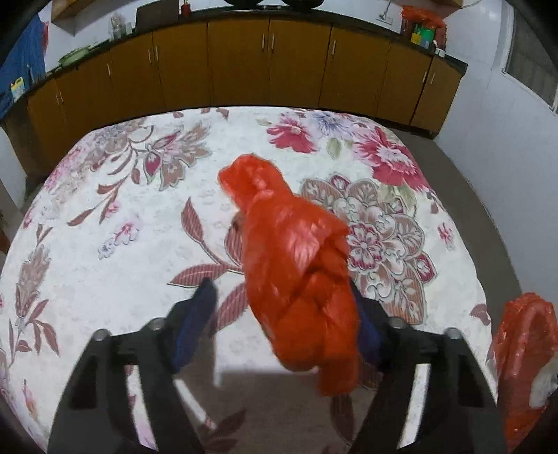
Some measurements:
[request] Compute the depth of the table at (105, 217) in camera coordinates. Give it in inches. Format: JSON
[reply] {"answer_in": 5.6}
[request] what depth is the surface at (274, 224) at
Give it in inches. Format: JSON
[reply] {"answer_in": 3.2}
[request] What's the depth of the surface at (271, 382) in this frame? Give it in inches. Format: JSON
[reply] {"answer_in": 3.4}
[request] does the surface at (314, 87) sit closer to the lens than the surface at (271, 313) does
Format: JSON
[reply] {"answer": false}
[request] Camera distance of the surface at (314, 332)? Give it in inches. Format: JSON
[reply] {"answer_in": 2.6}
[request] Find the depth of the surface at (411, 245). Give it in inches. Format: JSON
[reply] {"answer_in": 5.6}
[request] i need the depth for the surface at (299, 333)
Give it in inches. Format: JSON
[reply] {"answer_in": 2.6}
